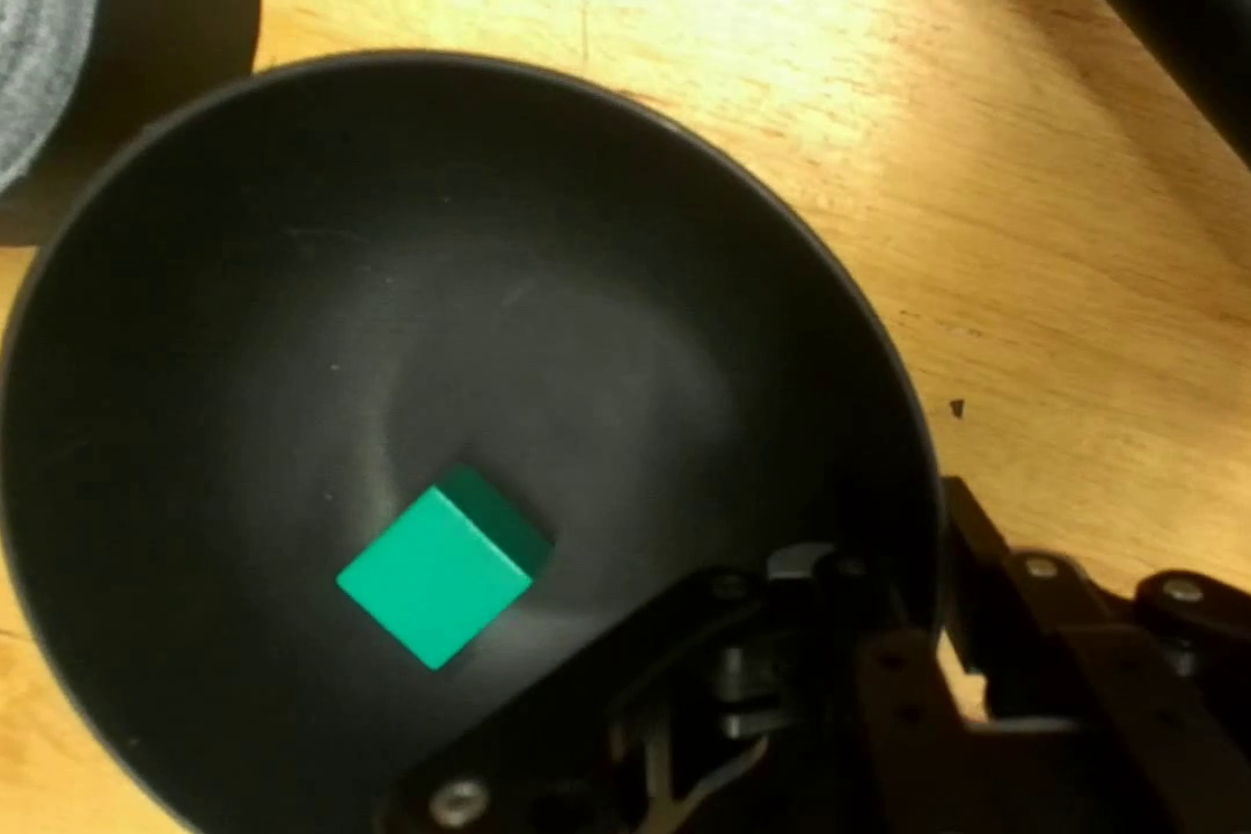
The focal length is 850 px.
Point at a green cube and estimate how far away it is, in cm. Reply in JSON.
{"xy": [433, 573], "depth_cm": 18.4}
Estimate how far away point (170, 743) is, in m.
0.160
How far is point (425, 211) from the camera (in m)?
0.163
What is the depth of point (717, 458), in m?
0.194
